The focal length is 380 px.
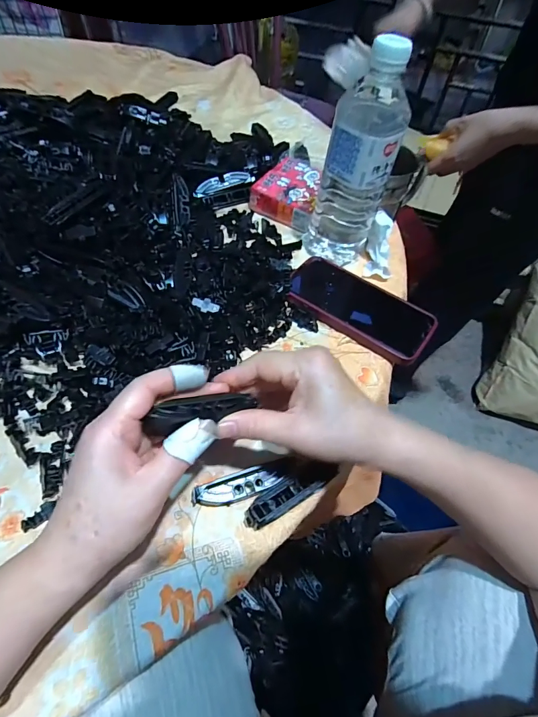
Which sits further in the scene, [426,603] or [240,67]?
[240,67]

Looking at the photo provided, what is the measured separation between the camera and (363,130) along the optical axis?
0.346 metres

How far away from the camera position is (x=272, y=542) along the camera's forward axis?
27.4 cm

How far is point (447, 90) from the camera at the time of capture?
83.85 inches

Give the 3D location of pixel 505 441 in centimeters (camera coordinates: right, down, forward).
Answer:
(78.4, 27.7, 126.5)

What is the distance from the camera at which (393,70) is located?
0.323 m

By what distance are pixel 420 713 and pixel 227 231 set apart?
518mm

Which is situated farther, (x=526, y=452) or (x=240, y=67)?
(x=526, y=452)

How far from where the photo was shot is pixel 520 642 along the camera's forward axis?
0.282 metres

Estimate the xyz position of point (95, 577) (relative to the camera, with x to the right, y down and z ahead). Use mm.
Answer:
(-89, 113, 196)

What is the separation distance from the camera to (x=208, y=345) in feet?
1.105

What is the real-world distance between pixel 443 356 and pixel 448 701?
137.7 centimetres

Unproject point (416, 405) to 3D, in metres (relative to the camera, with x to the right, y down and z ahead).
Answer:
(0.511, 0.164, 1.325)

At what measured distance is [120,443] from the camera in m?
0.208

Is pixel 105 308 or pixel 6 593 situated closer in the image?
pixel 6 593

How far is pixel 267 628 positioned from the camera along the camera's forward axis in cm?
78.8

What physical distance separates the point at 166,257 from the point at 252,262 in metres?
0.095

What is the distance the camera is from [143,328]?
13.14 inches

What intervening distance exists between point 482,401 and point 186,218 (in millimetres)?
1214

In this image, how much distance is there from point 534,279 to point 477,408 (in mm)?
452

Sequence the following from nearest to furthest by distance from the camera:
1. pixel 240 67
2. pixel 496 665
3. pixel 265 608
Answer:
pixel 496 665, pixel 240 67, pixel 265 608

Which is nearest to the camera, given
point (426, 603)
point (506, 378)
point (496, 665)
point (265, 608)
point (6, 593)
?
point (6, 593)

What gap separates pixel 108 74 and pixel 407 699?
40.74 inches
